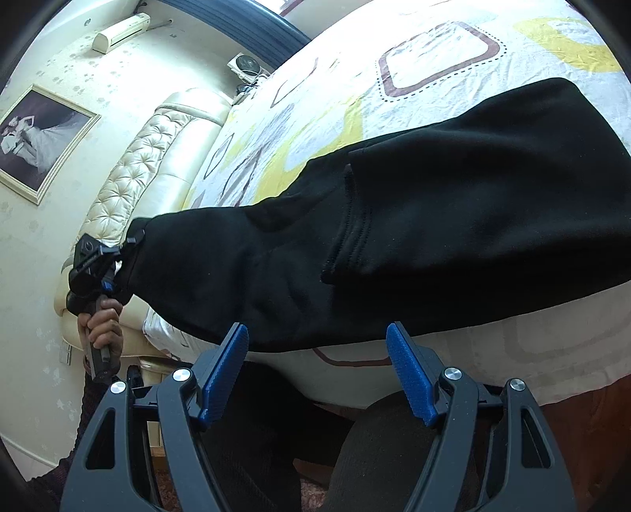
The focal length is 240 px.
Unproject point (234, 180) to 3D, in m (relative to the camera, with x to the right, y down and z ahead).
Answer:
(-0.240, -0.233, 0.635)

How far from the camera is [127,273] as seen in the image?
0.25 metres

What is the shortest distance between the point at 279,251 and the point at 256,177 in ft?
1.05

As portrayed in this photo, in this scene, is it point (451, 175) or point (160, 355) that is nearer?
point (451, 175)

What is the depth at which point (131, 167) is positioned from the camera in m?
1.00

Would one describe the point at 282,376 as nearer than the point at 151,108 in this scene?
Yes

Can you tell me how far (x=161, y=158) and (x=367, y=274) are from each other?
149.7cm

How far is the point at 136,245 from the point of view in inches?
9.65

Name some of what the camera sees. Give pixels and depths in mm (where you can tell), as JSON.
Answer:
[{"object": "headboard", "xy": [130, 177], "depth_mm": 980}, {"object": "patterned bed sheet", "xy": [441, 51]}]

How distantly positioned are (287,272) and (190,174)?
129.0cm

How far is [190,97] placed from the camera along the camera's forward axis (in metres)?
1.30

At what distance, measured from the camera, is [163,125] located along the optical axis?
1167 mm

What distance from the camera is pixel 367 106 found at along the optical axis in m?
0.31

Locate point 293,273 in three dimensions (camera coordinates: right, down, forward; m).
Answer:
(-0.025, 0.011, 0.241)

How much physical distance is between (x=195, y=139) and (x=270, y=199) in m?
1.39

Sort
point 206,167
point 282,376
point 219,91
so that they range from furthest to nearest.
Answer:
1. point 219,91
2. point 206,167
3. point 282,376

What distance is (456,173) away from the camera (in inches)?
5.61

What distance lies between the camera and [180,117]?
4.061 feet
